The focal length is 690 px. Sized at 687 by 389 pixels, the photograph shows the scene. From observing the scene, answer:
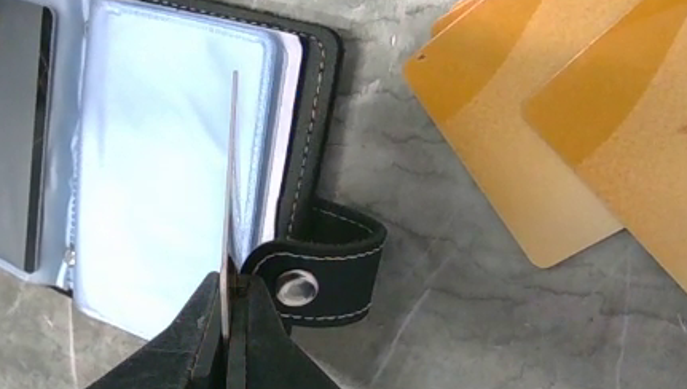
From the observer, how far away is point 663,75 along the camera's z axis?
136 mm

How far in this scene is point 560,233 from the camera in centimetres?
15.1

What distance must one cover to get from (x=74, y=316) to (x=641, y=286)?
0.567 ft

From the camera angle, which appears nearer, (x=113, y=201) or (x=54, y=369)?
(x=113, y=201)

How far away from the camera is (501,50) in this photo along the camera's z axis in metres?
0.148

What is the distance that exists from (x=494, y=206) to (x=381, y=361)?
2.02 inches

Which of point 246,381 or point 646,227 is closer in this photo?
point 246,381

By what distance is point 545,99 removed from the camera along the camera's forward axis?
0.146m

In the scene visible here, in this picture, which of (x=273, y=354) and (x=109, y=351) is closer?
(x=273, y=354)

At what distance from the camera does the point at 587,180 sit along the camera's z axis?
14.6 cm

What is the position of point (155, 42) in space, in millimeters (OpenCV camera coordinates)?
(-49, -40, 176)

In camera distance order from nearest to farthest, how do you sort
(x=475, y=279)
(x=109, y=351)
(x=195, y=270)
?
1. (x=475, y=279)
2. (x=195, y=270)
3. (x=109, y=351)

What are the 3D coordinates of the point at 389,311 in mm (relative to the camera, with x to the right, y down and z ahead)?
(11, 29, 174)

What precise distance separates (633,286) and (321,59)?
8.3cm

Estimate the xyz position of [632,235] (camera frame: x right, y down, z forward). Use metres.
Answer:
(0.058, 0.008, 0.147)

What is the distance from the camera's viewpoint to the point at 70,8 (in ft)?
0.619

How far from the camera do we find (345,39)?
0.165 meters

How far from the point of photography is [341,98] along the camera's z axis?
0.552ft

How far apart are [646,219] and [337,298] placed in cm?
6.4

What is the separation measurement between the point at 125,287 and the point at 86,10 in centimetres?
8.0

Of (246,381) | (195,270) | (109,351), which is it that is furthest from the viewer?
(109,351)

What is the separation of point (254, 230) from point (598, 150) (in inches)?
3.18

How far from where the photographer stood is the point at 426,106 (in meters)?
0.156
